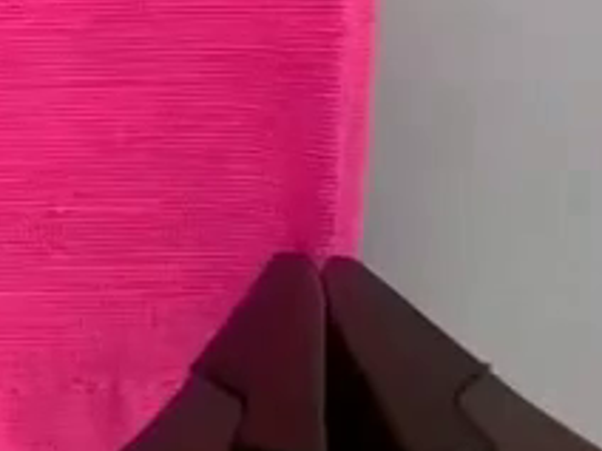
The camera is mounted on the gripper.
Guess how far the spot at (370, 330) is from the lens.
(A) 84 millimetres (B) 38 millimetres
(A)
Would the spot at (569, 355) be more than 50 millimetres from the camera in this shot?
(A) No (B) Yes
(B)
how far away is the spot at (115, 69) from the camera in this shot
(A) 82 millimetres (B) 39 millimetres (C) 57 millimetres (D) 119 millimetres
(D)
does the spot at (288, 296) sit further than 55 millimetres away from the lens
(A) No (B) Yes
(B)
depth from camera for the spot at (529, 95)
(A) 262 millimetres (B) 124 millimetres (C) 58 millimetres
(B)
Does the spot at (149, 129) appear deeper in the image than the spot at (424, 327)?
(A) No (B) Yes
(B)
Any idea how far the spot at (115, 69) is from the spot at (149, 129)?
9 millimetres
